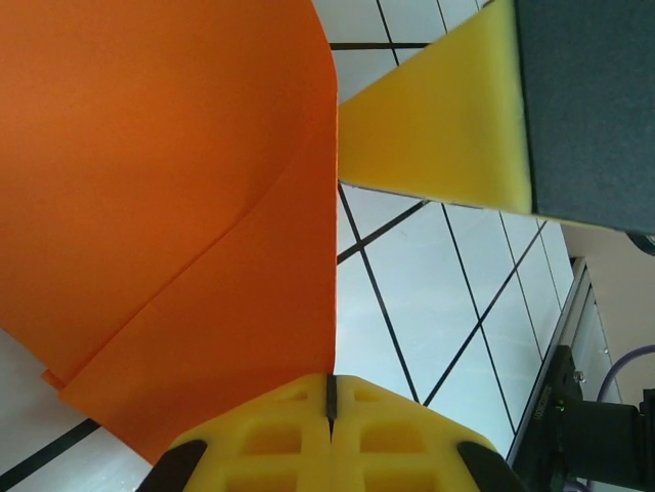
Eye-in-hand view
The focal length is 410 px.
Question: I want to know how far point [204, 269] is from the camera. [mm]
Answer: 117 mm.

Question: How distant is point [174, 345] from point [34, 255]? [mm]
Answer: 43 mm.

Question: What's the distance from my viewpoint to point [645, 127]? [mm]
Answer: 69 mm.

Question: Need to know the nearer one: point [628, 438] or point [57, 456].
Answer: Point [57, 456].

